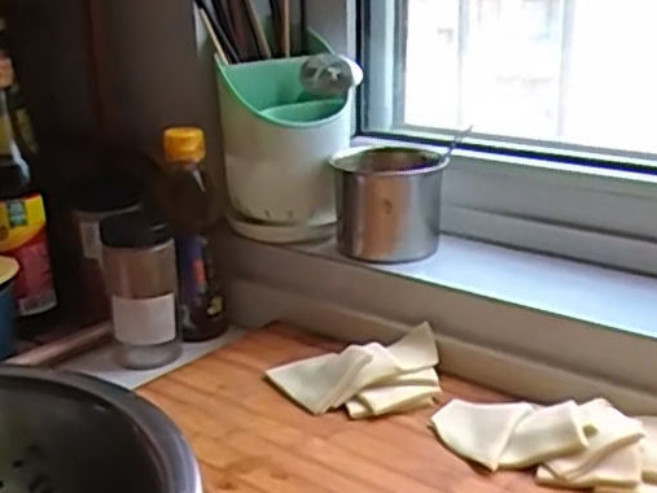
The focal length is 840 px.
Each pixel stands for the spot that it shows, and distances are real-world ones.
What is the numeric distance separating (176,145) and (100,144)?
6.29 inches

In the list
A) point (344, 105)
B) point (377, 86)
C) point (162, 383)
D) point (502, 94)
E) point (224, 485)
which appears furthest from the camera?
point (502, 94)

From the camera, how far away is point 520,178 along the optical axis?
0.669 meters

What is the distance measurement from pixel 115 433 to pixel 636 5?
2.008ft

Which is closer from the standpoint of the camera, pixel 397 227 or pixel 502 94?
pixel 397 227

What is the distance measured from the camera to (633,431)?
20.09 inches

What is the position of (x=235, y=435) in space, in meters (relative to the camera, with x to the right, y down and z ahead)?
(-0.061, 0.124, 0.551)

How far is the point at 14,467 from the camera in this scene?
43.9cm

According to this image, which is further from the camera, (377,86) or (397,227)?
(377,86)

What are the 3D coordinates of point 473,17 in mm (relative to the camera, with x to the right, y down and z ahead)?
(157, -247, 908)

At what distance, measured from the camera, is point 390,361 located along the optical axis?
0.594 meters

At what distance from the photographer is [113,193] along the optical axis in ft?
2.833

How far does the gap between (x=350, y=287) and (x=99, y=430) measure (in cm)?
42.9

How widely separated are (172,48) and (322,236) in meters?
0.279

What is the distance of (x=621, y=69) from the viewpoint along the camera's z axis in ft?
2.621

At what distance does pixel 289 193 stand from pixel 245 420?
0.732ft

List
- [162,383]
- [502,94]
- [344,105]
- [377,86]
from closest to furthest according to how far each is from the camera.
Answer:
[162,383] → [344,105] → [377,86] → [502,94]

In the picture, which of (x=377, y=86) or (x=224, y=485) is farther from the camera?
(x=377, y=86)

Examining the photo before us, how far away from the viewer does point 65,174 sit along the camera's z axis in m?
0.811

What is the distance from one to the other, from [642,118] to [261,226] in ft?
1.253

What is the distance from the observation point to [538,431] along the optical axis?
52.0 centimetres

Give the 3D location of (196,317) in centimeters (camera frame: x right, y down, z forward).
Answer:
(-11.6, 6.2, 73.4)

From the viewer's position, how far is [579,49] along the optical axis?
0.801 metres
